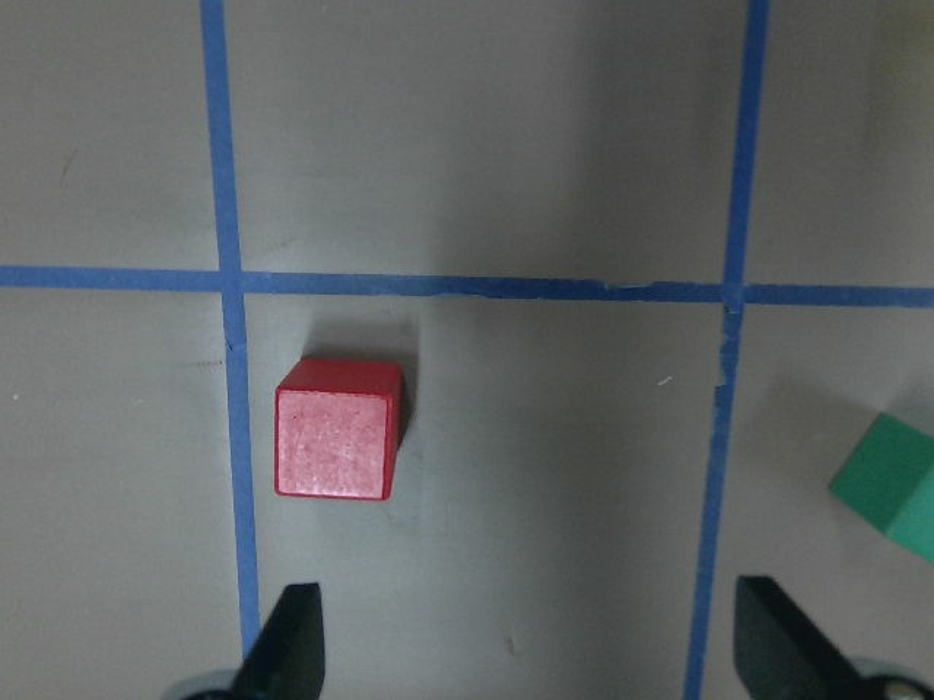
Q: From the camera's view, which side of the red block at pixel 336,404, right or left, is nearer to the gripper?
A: right
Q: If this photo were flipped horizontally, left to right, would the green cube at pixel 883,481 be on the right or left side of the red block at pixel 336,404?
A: left
